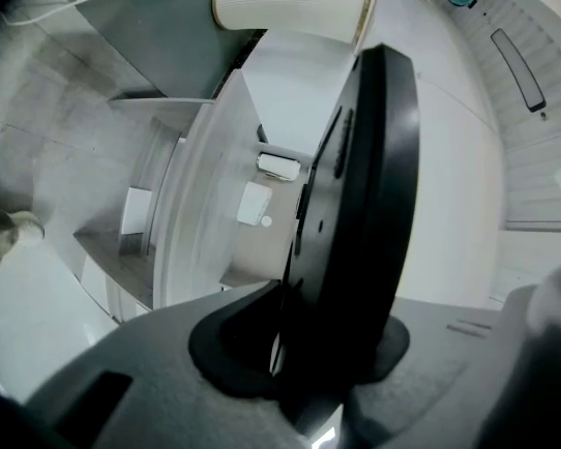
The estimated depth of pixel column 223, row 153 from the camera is 39.6cm.
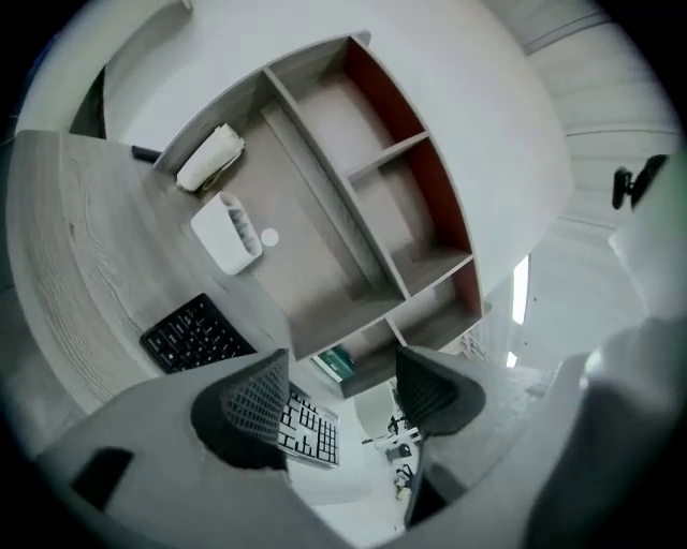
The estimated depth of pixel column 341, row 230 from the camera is 42.3cm.
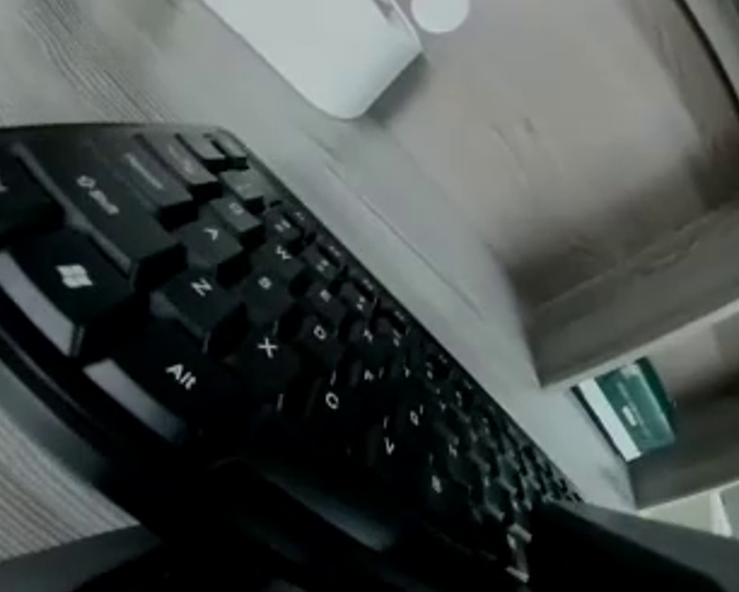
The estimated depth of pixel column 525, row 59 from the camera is 27.4cm.
